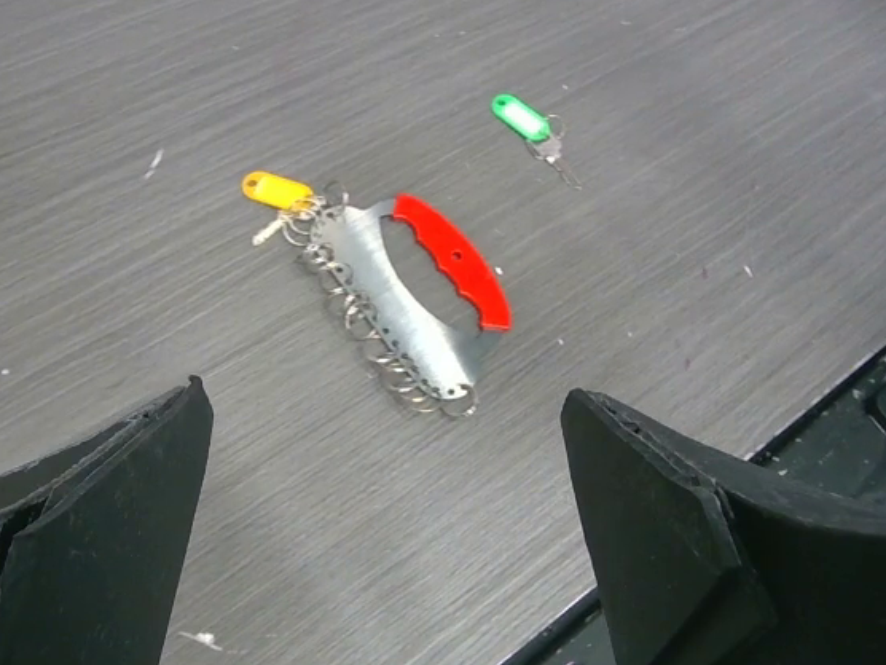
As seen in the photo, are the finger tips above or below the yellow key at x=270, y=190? Below.
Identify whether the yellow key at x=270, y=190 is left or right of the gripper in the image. Left.
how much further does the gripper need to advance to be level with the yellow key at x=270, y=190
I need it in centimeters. Approx. 25.4 cm.
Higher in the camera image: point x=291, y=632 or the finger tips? The finger tips.
